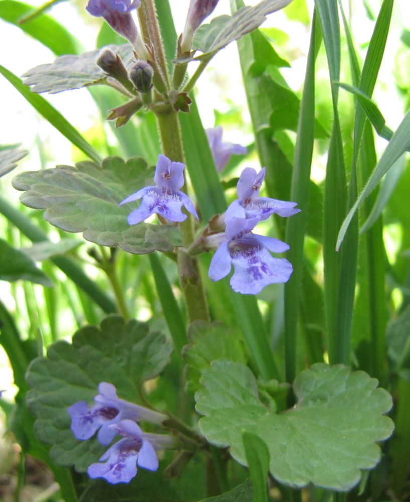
Longest side of the green leaf at x=304, y=427 — how long? Use a full sentence. Answer: At full length, the green leaf at x=304, y=427 measures close to 3.0 cm.
How long is the purple flower pair at x=249, y=242 at its longest point? Use a full sentence. Answer: A ruler laid along the purple flower pair at x=249, y=242 would read about 2.0 cm.
